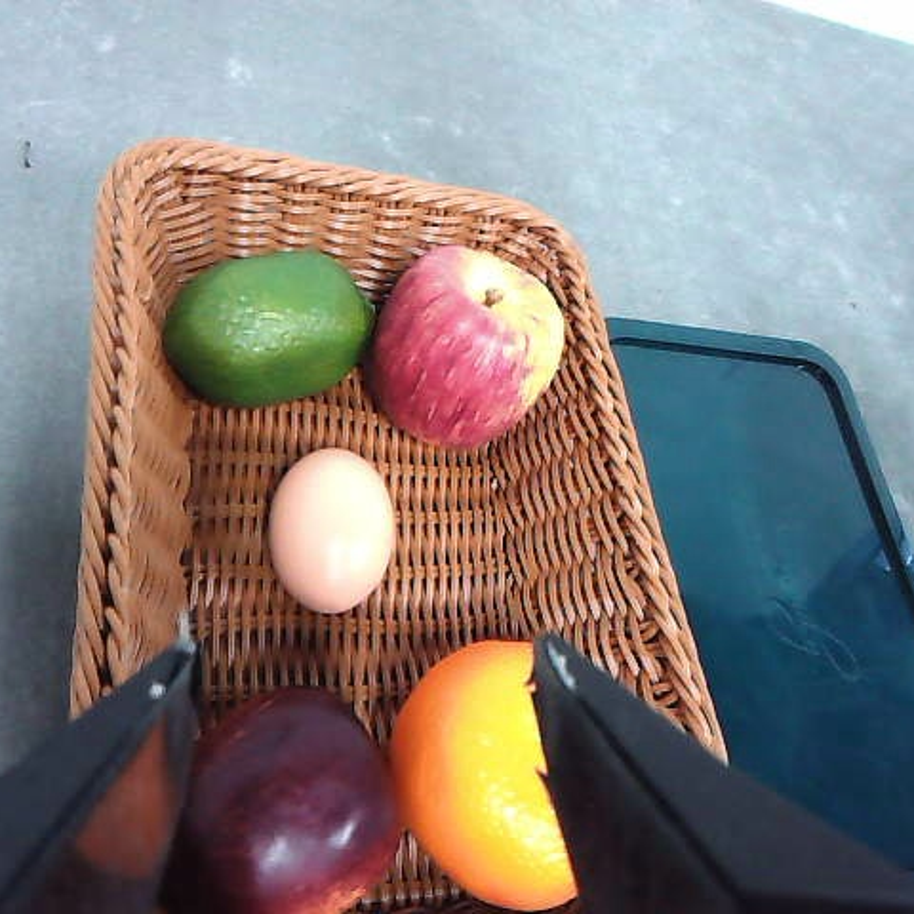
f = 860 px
Sweeping across the picture rightward, which of the red-yellow apple or the green fruit at (271, 328) gets touched first?
the green fruit

If someone meant to list the green fruit at (271, 328) and the red-yellow apple from right to left but mistakenly went left to right, which would they name first, the red-yellow apple or the green fruit at (271, 328)?
the green fruit

Using top-left origin pixel coordinates, which of the green fruit at (271, 328) or the egg at (332, 509) has the minimum vertical coordinate?
the green fruit

If you cropped rows off the bottom of the photo one at a time, which of the red-yellow apple or the egg at (332, 509) would disappear first?
the egg

